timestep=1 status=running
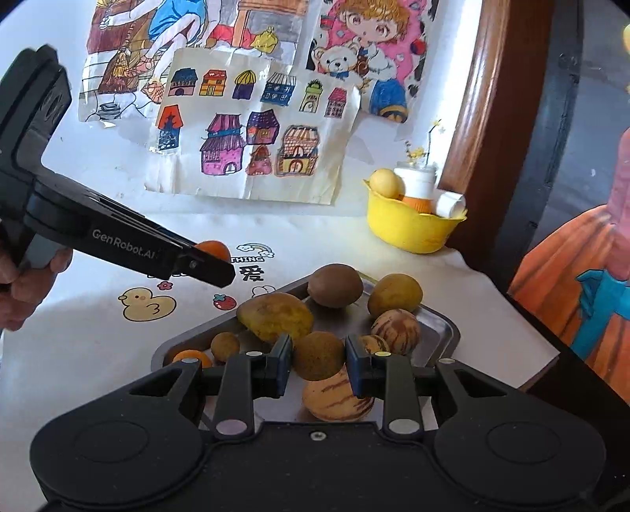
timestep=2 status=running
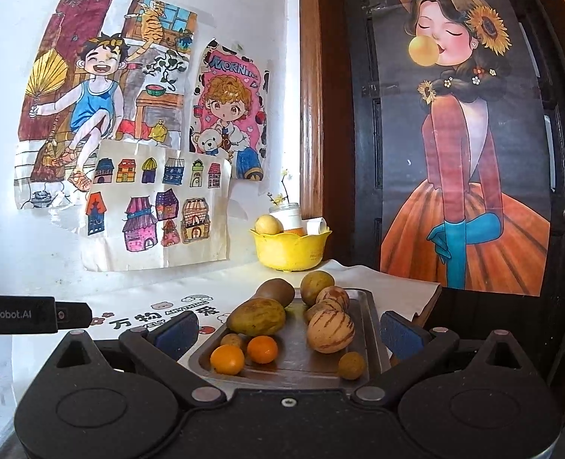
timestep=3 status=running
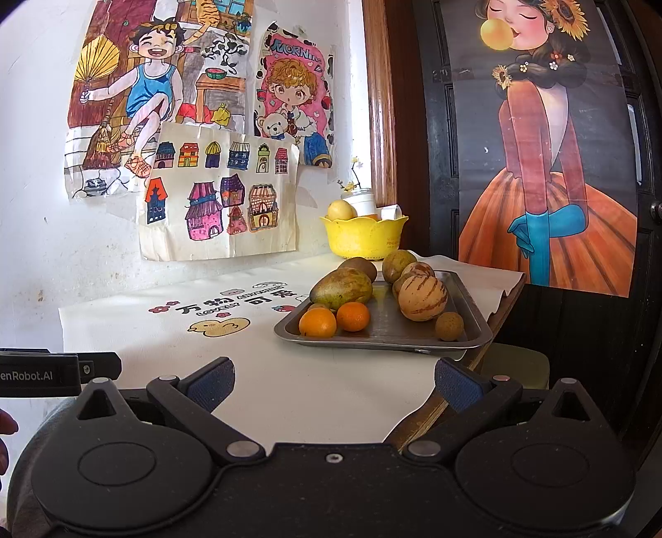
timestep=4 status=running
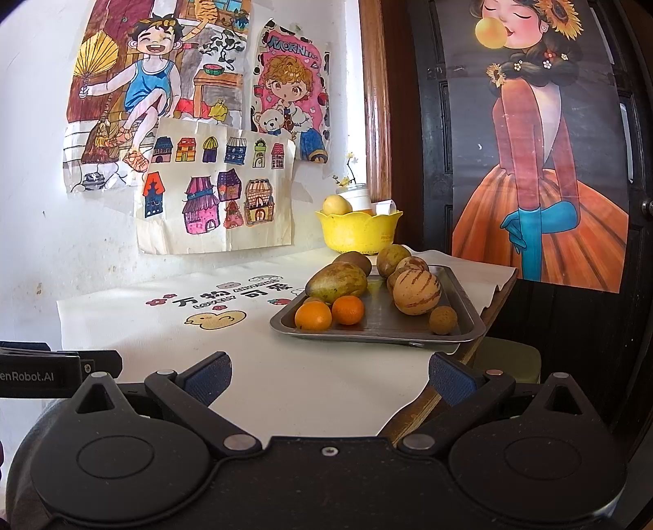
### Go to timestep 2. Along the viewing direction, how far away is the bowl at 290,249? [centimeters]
64.7

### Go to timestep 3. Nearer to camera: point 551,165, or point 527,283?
point 551,165

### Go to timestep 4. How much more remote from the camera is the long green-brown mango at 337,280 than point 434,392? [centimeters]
15.4

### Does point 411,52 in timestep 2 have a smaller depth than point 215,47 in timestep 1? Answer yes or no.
No

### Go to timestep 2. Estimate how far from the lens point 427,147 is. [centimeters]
79.4

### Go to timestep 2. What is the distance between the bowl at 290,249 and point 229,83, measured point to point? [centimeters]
46.9

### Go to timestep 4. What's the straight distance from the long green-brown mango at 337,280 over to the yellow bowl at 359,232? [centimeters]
33.2

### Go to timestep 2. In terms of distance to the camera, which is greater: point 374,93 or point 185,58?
point 374,93

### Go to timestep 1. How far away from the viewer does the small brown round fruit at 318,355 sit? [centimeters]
13.3

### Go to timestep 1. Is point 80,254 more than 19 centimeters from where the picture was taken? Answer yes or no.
Yes

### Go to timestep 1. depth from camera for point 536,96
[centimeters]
48.6

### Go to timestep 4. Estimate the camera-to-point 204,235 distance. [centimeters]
55.0

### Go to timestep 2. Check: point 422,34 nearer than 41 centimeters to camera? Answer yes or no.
No

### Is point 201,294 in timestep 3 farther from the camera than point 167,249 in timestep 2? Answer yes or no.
No

